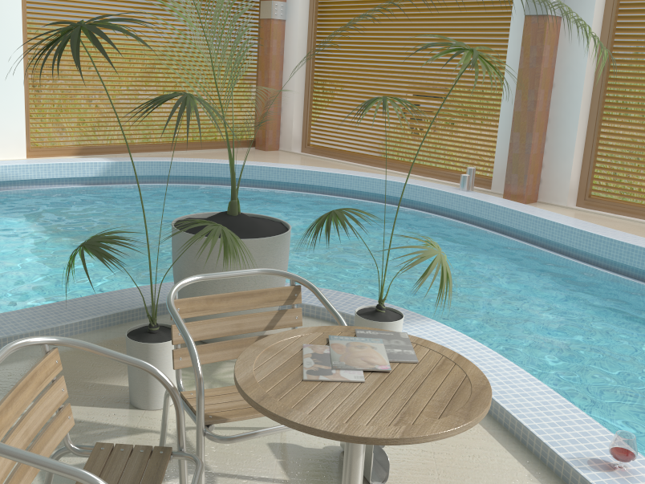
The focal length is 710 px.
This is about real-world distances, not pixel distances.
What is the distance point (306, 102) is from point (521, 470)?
32.0ft

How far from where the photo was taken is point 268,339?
7.08ft

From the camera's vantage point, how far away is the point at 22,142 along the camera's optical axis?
9.59m

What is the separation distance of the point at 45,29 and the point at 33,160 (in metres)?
2.06

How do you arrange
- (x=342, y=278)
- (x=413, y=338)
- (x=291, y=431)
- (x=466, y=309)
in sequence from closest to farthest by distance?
(x=413, y=338) < (x=291, y=431) < (x=466, y=309) < (x=342, y=278)

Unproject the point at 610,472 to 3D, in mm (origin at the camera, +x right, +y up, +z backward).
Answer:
(1098, -877, -2794)

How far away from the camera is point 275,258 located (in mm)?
3766

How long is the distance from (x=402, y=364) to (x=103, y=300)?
2.68 metres

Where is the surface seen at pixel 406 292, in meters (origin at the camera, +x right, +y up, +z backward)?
(0.68, -0.41, -5.88)

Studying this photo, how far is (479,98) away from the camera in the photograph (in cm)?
983

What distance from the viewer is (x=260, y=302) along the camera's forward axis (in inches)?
109

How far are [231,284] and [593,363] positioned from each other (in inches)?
98.8

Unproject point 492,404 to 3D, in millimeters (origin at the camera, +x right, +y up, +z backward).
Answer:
(778, -744, -3334)

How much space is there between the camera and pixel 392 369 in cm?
202

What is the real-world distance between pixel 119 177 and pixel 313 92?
4.02 metres

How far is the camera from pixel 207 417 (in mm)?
2384

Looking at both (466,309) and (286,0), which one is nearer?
(466,309)

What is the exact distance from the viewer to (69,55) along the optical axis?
10239mm

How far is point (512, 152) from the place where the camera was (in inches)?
342

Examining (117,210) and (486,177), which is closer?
(117,210)

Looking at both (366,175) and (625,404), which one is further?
(366,175)

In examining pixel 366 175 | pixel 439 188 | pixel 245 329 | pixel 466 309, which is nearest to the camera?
pixel 245 329

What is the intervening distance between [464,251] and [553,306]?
5.34 ft
